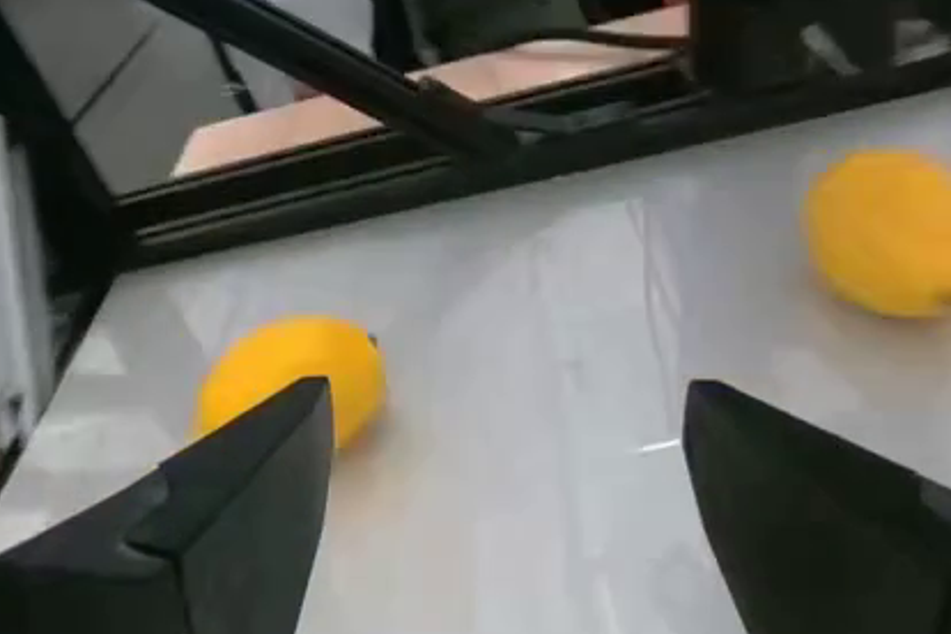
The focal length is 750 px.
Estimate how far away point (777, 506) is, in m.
0.08
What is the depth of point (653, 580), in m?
0.21
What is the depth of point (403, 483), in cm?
25.5
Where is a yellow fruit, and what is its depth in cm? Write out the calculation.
Position in the image: (892, 223)
Edges: (894, 150), (894, 315)
Span in the image = 315 − 150 = 165 px
True span ≈ 5.7 cm
Distance from the camera = focal length × true span ÷ span in the image = 750 × 5.7 ÷ 165 = 25.9 cm
